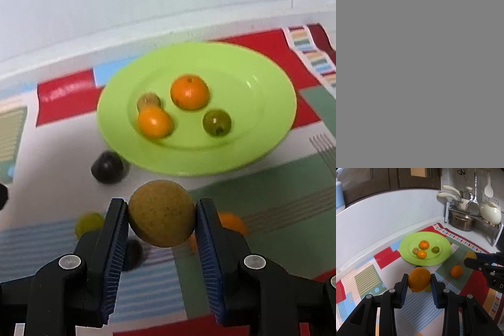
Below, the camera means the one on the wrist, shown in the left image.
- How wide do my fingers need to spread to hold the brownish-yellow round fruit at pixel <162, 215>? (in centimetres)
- Something like 2.5 centimetres.
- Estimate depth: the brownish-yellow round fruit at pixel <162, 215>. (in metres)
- Somewhere near 0.104 metres.
